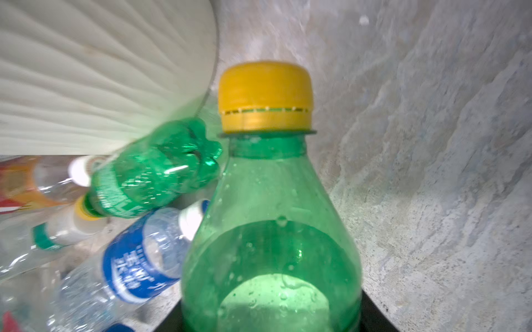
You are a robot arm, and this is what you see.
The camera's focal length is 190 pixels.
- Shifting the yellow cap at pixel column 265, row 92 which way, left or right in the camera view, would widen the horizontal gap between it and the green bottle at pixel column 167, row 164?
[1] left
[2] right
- 2
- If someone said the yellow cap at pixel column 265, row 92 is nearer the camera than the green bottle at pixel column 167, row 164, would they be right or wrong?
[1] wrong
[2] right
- 2
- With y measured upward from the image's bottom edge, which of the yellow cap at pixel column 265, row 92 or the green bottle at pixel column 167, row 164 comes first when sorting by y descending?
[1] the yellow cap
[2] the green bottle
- 1
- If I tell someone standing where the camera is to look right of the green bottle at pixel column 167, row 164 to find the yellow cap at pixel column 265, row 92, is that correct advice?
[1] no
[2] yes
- 2
